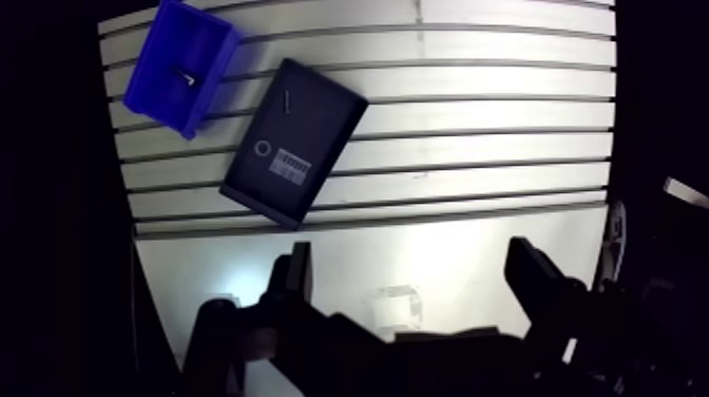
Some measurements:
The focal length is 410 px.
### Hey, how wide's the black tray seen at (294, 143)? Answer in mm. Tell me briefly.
It measures about 128 millimetres.

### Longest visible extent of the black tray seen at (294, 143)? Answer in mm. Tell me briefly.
close to 210 millimetres

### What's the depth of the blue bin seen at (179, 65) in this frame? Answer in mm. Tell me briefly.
About 518 millimetres.

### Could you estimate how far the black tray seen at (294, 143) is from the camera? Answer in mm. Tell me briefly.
It's 554 millimetres away.

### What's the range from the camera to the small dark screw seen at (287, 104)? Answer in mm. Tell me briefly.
That's 533 millimetres.

